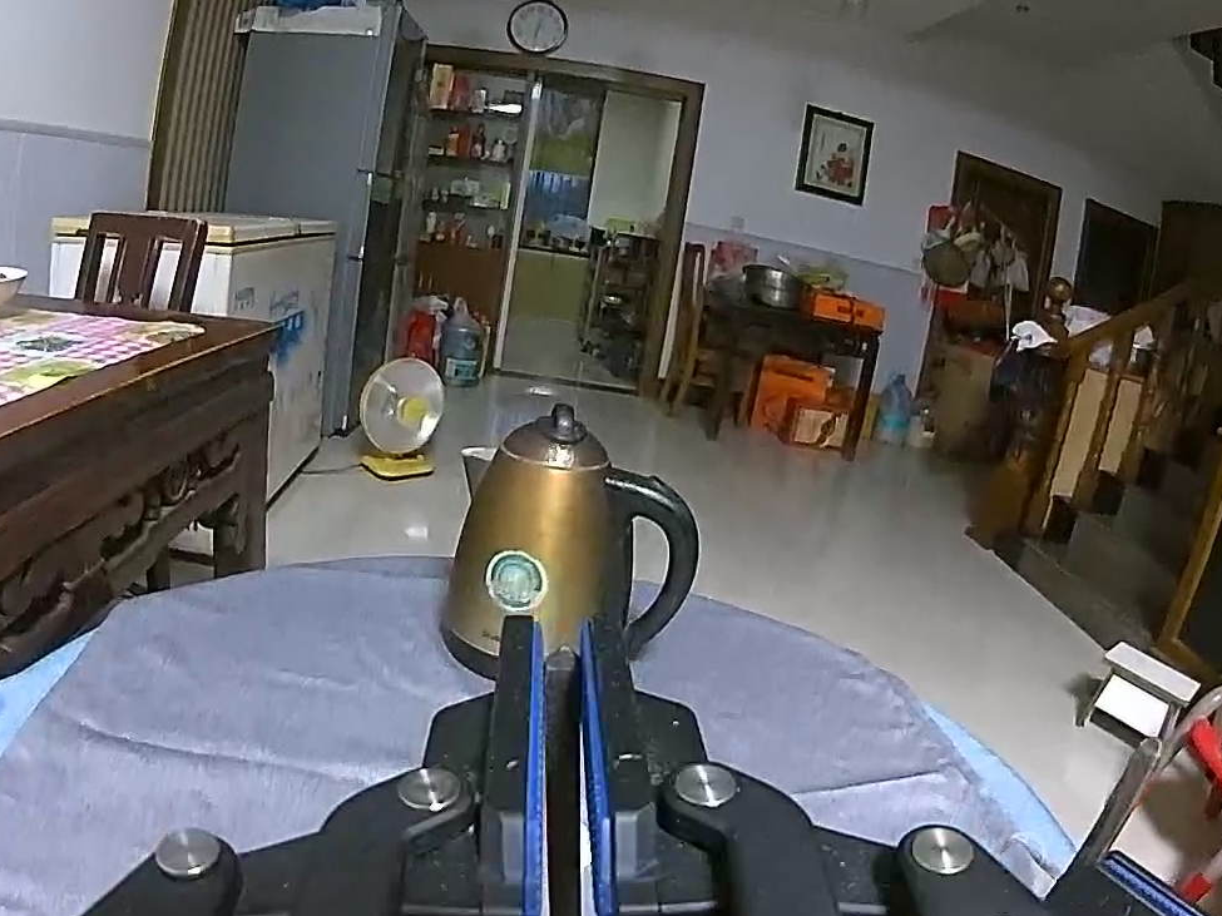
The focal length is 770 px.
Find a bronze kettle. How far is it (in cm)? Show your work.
Pixel: (545, 543)
Opposite edges: (461, 531), (696, 562)
Span in the image = √((696 - 461)² + (562 - 531)²) = 237 px
True span ≈ 20.3 cm
Distance from the camera = focal length × true span / span in the image = 770 × 20.3 / 237 = 66.0 cm
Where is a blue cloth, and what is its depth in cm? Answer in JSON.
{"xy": [1, 707], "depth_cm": 43.9}
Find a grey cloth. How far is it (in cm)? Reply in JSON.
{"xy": [232, 707], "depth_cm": 53.3}
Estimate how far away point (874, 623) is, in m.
2.13
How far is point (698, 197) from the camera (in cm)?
452.9
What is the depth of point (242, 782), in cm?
45.8
